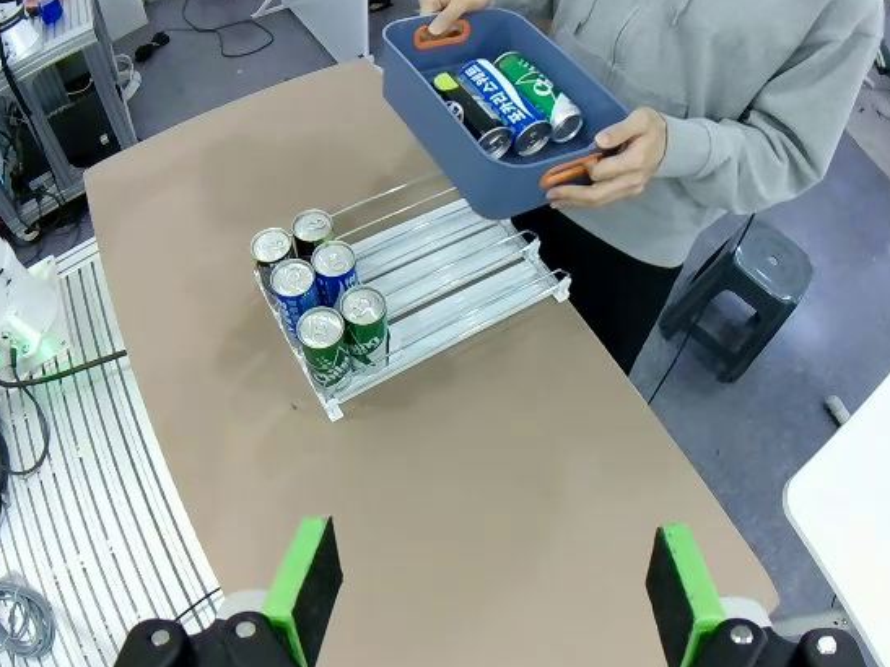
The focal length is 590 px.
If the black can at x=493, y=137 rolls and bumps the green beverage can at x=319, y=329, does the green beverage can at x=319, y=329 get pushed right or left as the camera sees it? left
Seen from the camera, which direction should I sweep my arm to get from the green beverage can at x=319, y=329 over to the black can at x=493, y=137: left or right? right
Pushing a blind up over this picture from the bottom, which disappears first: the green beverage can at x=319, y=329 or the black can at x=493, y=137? the green beverage can
